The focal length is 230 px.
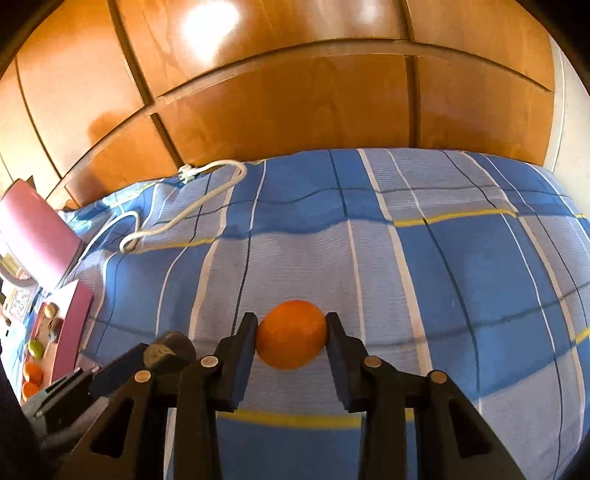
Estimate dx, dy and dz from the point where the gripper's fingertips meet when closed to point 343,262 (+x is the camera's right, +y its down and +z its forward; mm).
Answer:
(40, -33, 39)

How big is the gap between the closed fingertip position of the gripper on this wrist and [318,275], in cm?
5.3

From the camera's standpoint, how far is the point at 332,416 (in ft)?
0.350

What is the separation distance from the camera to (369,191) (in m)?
0.215

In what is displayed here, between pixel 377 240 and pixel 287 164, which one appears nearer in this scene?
pixel 377 240

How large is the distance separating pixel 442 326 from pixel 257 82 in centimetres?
33.9

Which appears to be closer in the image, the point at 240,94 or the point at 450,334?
the point at 450,334

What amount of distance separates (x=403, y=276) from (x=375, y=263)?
0.025 metres

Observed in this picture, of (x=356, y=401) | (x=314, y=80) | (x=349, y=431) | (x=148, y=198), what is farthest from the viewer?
(x=148, y=198)

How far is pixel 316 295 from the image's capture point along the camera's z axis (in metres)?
0.162

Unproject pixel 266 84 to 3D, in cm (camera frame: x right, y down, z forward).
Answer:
(-3.2, -23.4, 24.0)

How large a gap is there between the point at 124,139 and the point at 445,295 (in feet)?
1.648

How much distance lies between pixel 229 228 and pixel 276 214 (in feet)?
0.168

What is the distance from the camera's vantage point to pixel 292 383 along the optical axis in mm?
127

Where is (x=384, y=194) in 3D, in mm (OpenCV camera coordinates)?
(97, -64, 213)

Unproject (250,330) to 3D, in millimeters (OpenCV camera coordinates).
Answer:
(-19, 35, 104)

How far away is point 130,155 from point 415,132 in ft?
1.606

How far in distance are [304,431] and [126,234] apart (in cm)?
36.7

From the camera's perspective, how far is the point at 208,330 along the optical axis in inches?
6.53

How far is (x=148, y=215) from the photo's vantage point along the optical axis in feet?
1.040

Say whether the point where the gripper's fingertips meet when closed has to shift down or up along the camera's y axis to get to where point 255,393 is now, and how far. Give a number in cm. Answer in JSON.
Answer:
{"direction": "down", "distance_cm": 5.2}

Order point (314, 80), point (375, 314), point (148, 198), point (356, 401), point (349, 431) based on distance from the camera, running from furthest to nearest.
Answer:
point (148, 198)
point (314, 80)
point (375, 314)
point (349, 431)
point (356, 401)

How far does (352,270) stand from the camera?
0.161 meters

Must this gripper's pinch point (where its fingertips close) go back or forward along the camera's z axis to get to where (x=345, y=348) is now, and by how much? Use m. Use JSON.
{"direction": "back", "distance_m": 0.041}

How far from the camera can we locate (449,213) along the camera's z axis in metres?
0.179

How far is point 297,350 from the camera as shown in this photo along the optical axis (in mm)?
100

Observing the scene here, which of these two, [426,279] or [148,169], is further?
[148,169]
